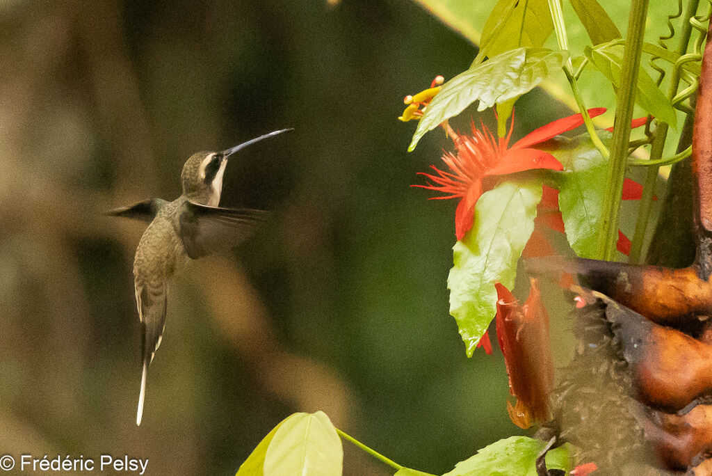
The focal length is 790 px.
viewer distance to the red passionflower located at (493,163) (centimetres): 30.5
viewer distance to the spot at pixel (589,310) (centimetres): 24.4
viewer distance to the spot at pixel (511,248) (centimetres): 27.8
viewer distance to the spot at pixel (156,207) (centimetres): 45.5
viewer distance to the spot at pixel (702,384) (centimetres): 23.7
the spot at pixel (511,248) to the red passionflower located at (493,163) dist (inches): 1.7
